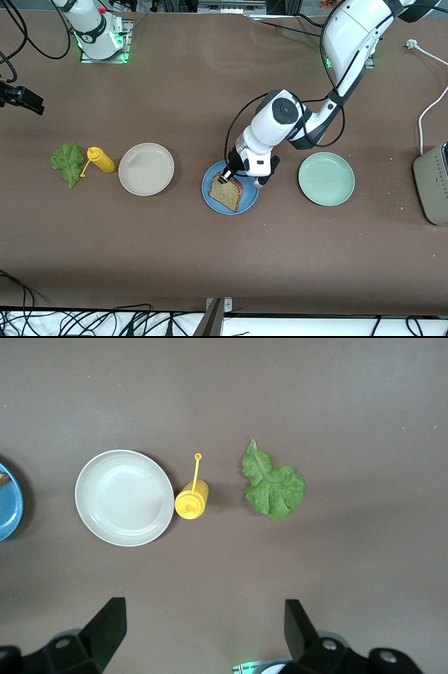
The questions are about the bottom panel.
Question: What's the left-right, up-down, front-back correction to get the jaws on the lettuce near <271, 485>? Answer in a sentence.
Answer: The fingertips will meet the lettuce near <271, 485> after a gripper-frame move of 11.0 cm right, 5.8 cm up and 40.3 cm forward.

